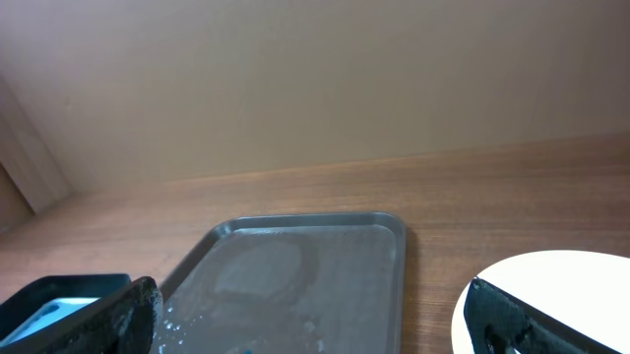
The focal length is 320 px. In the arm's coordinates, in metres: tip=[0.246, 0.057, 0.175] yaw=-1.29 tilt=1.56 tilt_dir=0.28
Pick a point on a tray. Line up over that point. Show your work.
Tray: pixel (306, 265)
Spot straight below the gripper: below the picture
Gap right in the picture ≈ -0.052 m
Gap up in the picture ≈ 0.238 m
Picture right, in the arm's axes = (cos(yaw), sin(yaw)) = (cos(-1.29), sin(-1.29)) = (0.277, -0.961)
Picture up, in the arm's axes = (-sin(yaw), cos(yaw)) = (0.961, 0.277)
Move = gap right × picture right + gap up × picture up = -0.052 × (0.277, -0.961) + 0.238 × (0.961, 0.277) = (0.214, 0.116) m
New position = tip + move = (0.246, 0.057) + (0.214, 0.116) = (0.460, 0.173) m
Length of the move = √(0.214² + 0.116²) = 0.243 m
Lined up before the move (within 0.02 m)? 0.243 ≥ 0.02, so no
